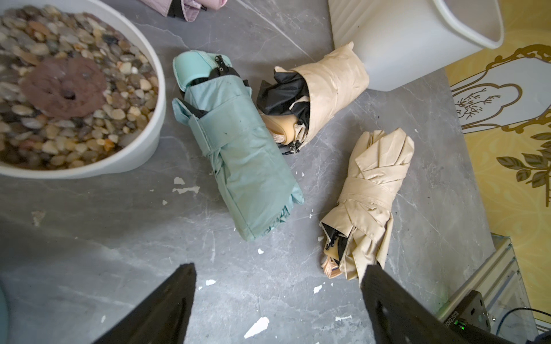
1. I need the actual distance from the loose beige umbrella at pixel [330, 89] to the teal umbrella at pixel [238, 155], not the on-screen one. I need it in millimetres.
Roughly 119 millimeters.
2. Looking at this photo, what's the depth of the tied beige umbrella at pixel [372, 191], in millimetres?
Roughly 222 millimeters.
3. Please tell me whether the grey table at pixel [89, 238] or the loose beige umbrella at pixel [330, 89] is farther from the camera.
The loose beige umbrella.
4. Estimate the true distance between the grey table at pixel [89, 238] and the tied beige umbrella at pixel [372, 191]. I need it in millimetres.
Roughly 270 millimeters.
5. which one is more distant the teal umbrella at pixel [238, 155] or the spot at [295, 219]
The spot at [295, 219].
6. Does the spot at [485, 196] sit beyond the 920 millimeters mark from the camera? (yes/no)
No.
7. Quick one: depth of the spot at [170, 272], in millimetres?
Roughly 172 millimeters.
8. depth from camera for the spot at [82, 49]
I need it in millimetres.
Roughly 106 millimeters.
